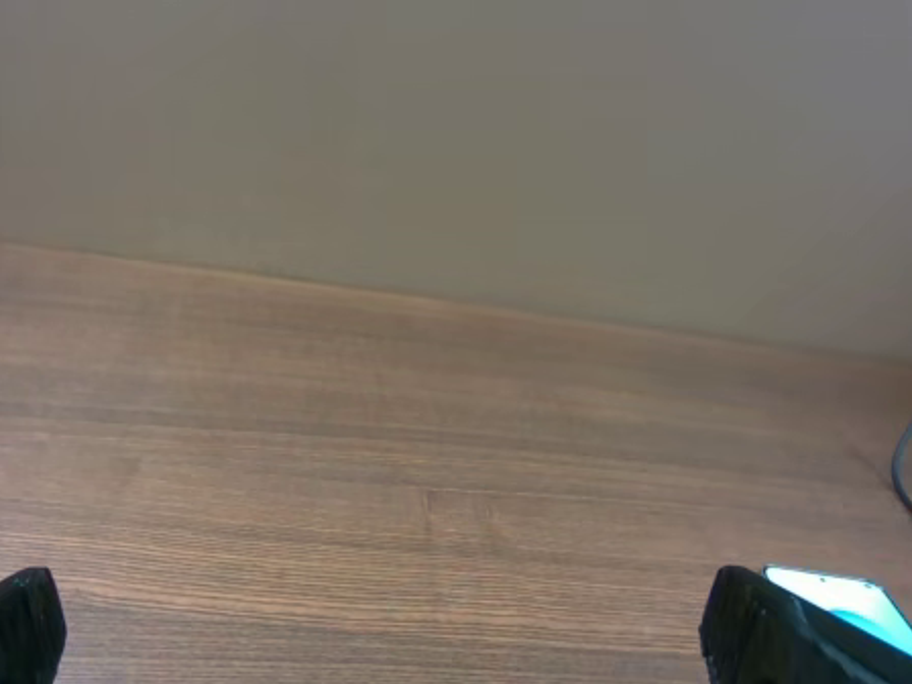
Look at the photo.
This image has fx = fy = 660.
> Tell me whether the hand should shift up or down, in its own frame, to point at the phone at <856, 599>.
It's down in the gripper's frame.
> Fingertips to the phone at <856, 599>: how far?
0.377 m, roughly.
